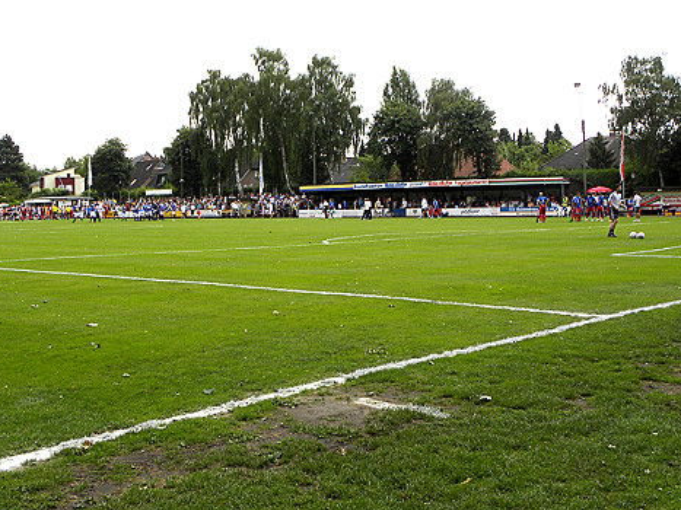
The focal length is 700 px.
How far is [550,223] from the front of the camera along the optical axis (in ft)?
144

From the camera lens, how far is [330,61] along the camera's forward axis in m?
78.3

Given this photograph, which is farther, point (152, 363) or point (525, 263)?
point (525, 263)

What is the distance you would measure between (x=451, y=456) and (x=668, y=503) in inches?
49.6

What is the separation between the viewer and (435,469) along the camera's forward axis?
14.3 feet

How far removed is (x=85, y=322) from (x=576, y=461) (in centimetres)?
736

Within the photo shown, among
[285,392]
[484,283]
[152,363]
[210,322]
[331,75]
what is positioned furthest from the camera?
[331,75]

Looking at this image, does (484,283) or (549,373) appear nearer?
(549,373)

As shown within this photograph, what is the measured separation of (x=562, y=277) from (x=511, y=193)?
169ft

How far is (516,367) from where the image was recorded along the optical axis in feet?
22.6

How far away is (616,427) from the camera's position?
5116mm

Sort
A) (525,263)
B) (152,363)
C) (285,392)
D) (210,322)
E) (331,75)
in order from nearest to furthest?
(285,392) < (152,363) < (210,322) < (525,263) < (331,75)

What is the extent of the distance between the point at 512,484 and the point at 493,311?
6416mm

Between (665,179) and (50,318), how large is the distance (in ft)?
235

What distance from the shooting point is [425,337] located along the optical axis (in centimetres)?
850

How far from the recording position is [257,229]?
4100cm

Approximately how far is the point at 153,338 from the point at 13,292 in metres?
6.01

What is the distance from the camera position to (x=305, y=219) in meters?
65.2

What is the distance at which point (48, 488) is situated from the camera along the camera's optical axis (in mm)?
4116

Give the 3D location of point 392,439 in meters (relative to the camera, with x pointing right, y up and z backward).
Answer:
(0.36, -1.29, -4.93)

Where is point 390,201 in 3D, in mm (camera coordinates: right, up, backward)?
(5219, 5637, -73962)

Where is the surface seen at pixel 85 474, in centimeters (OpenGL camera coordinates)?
(-160, -137, -435)

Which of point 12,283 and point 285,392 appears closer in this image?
point 285,392
